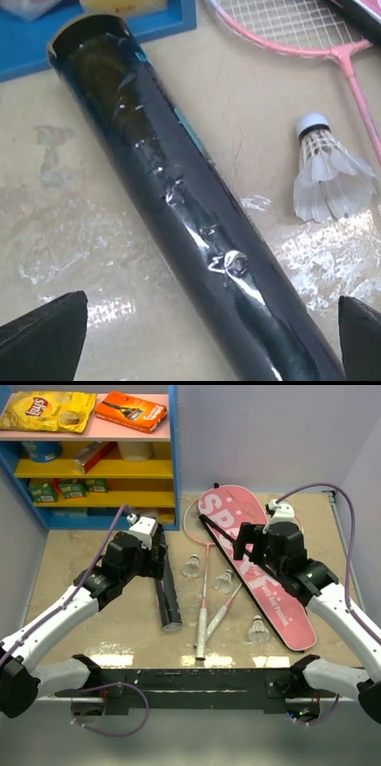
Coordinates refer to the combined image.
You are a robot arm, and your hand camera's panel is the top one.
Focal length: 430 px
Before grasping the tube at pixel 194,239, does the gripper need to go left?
yes

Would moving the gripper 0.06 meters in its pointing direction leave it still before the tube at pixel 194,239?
yes

